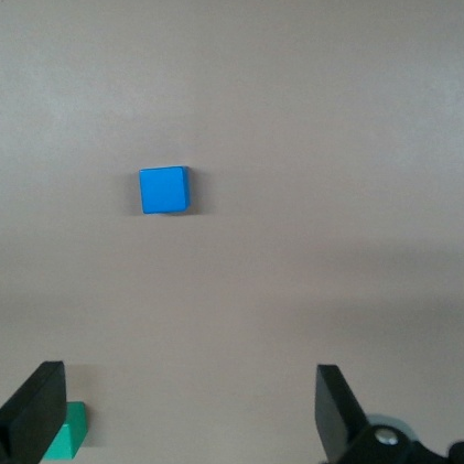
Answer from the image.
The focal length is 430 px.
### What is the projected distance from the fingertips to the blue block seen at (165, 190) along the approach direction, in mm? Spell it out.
Three hundred twenty-three millimetres

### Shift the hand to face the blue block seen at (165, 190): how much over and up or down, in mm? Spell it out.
Fifty millimetres to the left, fifty-six millimetres up

